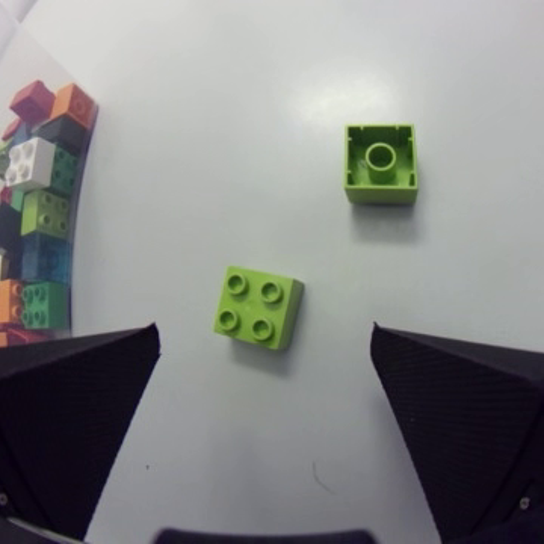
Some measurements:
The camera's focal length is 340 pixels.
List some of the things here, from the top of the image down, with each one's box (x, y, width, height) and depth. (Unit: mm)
1. red toy brick: [11, 80, 43, 45], 180 mm
2. orange toy brick: [50, 83, 45, 45], 216 mm
3. lime green toy brick: [345, 125, 74, 79], 151 mm
4. white toy brick: [5, 138, 51, 54], 182 mm
5. lime green toy brick: [50, 147, 27, 49], 214 mm
6. lime green toy brick: [21, 190, 49, 49], 195 mm
7. blue translucent toy brick: [21, 233, 50, 51], 194 mm
8. lime green toy brick: [213, 266, 91, 85], 147 mm
9. lime green toy brick: [21, 281, 49, 48], 189 mm
10. red toy brick: [6, 328, 42, 18], 162 mm

